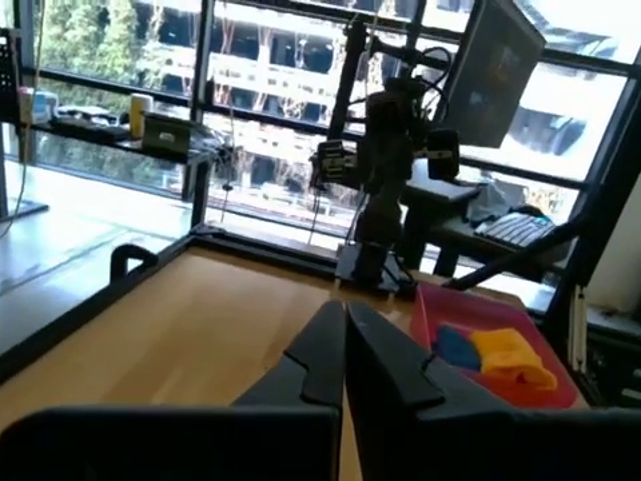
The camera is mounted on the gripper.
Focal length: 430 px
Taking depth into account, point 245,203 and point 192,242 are 2770mm apart.
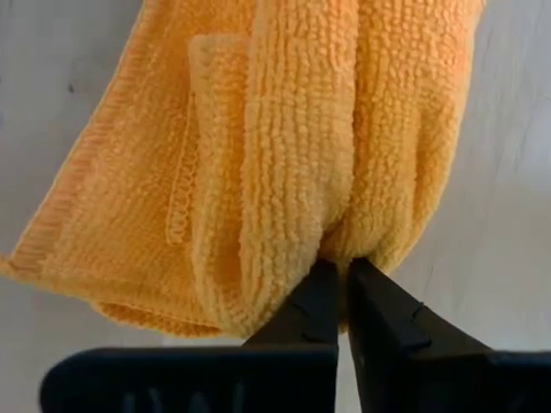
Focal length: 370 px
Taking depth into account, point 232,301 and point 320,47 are 65mm apart.
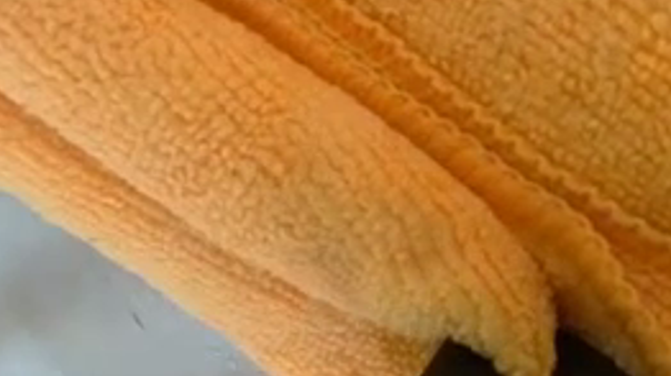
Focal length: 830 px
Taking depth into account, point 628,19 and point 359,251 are 40mm apart.
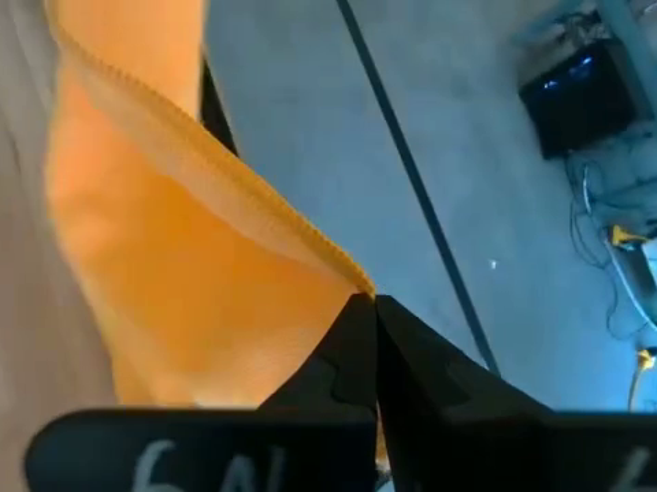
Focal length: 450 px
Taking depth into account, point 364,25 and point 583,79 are 1232mm apart.
